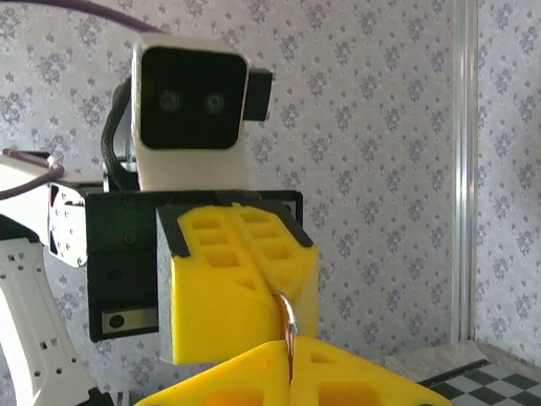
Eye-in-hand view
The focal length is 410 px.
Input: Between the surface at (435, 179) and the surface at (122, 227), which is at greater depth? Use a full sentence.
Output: Between the surface at (435, 179) and the surface at (122, 227), the more distant from the lens is the surface at (435, 179).
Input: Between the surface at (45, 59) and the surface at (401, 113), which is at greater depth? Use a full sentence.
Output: Between the surface at (45, 59) and the surface at (401, 113), the more distant from the lens is the surface at (401, 113).
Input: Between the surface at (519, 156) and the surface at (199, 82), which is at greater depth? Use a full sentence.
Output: Between the surface at (519, 156) and the surface at (199, 82), the more distant from the lens is the surface at (519, 156).
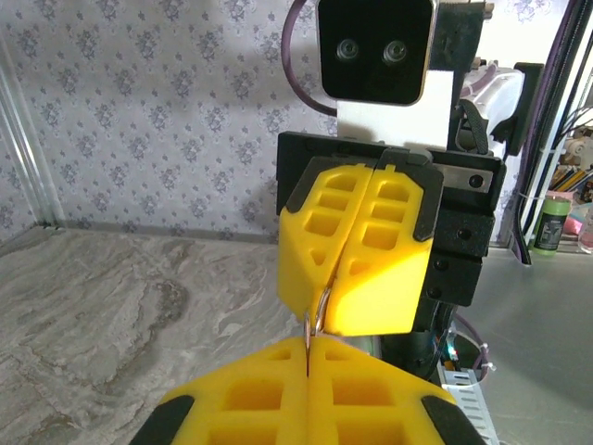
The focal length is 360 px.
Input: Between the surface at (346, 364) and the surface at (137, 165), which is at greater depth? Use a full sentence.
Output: Between the surface at (346, 364) and the surface at (137, 165), the more distant from the lens is the surface at (137, 165).
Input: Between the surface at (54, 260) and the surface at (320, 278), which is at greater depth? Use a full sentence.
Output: Between the surface at (54, 260) and the surface at (320, 278), the more distant from the lens is the surface at (54, 260).
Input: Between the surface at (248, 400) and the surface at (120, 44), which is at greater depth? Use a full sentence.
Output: Between the surface at (248, 400) and the surface at (120, 44), the more distant from the lens is the surface at (120, 44).
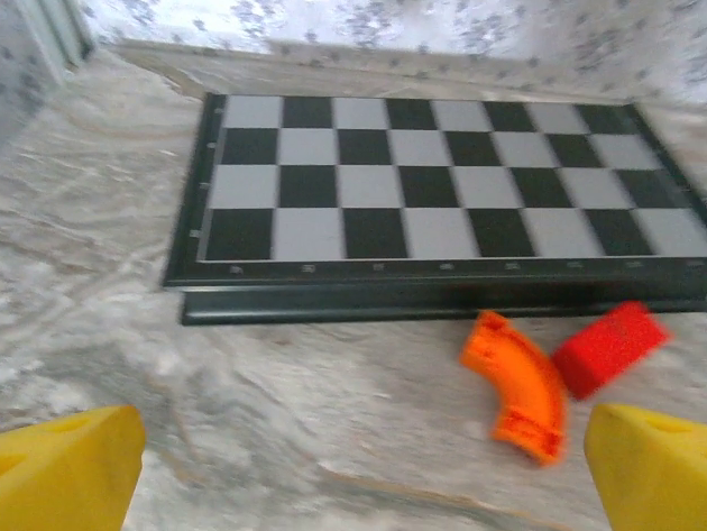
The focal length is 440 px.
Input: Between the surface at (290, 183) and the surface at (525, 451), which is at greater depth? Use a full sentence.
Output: Between the surface at (290, 183) and the surface at (525, 451), the more distant from the lens is the surface at (290, 183).
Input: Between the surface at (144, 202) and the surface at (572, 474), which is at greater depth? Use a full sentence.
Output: Between the surface at (144, 202) and the surface at (572, 474), the more distant from the lens is the surface at (144, 202).
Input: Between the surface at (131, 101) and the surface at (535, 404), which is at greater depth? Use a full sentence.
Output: Between the surface at (131, 101) and the surface at (535, 404), the more distant from the lens is the surface at (131, 101).
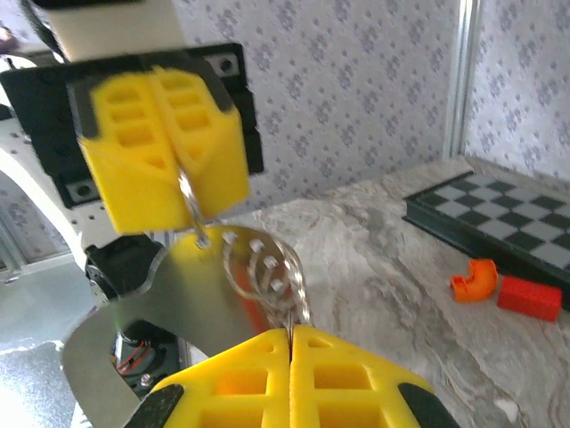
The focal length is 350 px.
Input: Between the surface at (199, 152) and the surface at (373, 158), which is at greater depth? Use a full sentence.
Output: Between the surface at (199, 152) and the surface at (373, 158), the more distant from the lens is the surface at (373, 158).
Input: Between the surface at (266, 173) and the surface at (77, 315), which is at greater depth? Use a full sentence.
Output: Between the surface at (266, 173) and the surface at (77, 315), the more distant from the lens is the surface at (266, 173).
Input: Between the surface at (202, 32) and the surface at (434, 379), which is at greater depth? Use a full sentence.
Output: Between the surface at (202, 32) and the surface at (434, 379), the more distant from the lens is the surface at (202, 32).
